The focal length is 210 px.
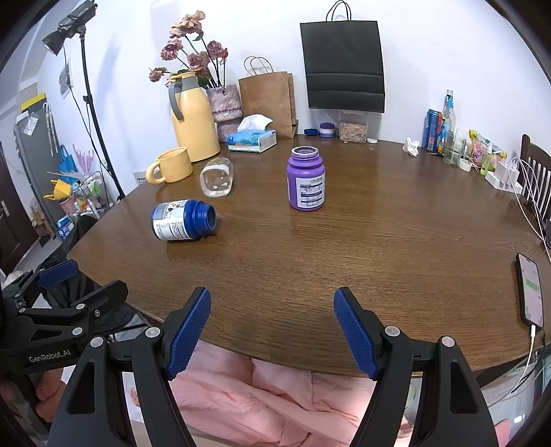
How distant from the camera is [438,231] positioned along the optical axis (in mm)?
276

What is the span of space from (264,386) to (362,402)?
0.353ft

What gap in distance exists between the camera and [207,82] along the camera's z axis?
623mm

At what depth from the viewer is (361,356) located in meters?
0.071

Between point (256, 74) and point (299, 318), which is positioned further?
point (256, 74)

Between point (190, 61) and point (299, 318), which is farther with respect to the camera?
point (190, 61)

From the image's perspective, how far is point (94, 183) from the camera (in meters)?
1.255

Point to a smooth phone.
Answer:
[530, 291]

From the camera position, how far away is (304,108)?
0.705 meters

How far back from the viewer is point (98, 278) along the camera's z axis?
277mm

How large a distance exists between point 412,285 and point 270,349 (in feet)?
0.601

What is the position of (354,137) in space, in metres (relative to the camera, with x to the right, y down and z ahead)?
(0.281, -0.329, 0.631)

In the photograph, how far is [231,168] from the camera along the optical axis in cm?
45.2

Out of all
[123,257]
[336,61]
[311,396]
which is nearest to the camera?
[311,396]

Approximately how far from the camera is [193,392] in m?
0.197

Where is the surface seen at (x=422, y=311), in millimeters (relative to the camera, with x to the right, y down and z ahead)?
(171, 88, 185)

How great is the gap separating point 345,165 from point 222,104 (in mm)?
518

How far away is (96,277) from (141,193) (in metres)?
0.314
